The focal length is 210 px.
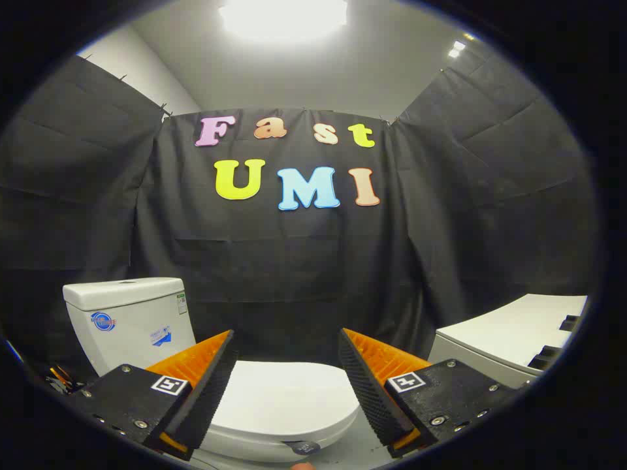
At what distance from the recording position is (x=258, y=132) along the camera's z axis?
1.410 metres

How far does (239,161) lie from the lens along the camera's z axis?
130.5 centimetres

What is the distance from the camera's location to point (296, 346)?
3.631ft

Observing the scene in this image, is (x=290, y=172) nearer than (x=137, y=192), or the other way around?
(x=137, y=192)

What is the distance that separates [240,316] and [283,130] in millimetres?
1528

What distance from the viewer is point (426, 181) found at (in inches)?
45.67

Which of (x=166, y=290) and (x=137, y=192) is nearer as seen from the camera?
(x=166, y=290)

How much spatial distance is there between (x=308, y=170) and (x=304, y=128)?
0.474 metres

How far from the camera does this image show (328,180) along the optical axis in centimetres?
139.3

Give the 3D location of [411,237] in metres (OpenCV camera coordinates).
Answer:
(0.611, 0.015, 1.234)

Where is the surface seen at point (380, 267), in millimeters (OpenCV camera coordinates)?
(428, 234, 1300)

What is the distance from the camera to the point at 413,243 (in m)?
1.219

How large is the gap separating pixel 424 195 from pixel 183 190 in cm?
145.9

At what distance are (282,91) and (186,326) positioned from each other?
274.5 cm

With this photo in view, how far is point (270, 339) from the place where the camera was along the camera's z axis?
3.548ft

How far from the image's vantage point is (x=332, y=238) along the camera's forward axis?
4.255ft

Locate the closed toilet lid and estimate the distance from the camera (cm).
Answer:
(285, 401), 33.2 cm

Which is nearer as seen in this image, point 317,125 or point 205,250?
point 205,250
